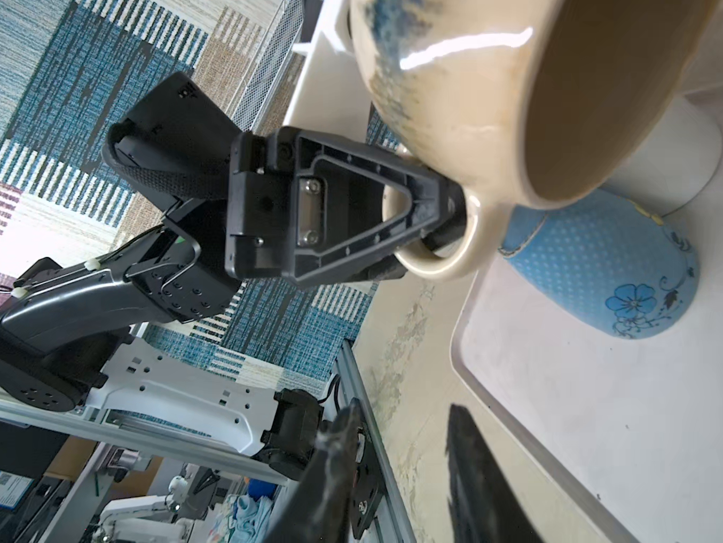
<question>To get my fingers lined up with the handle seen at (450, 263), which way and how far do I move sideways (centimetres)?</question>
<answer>Around 1.7 cm right.</answer>
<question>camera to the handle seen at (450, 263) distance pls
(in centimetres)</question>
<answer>Roughly 13.3 cm.</answer>
